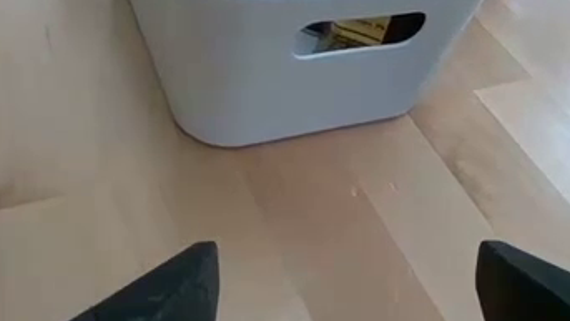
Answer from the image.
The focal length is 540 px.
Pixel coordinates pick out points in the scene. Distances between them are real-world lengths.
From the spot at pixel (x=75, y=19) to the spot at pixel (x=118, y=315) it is 243 mm.
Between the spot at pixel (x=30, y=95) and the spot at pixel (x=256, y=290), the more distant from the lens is the spot at pixel (x=30, y=95).
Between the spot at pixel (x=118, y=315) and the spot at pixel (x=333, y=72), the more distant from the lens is the spot at pixel (x=333, y=72).
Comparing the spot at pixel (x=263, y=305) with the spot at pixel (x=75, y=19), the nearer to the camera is the spot at pixel (x=263, y=305).
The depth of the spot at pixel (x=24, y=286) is 185 mm.
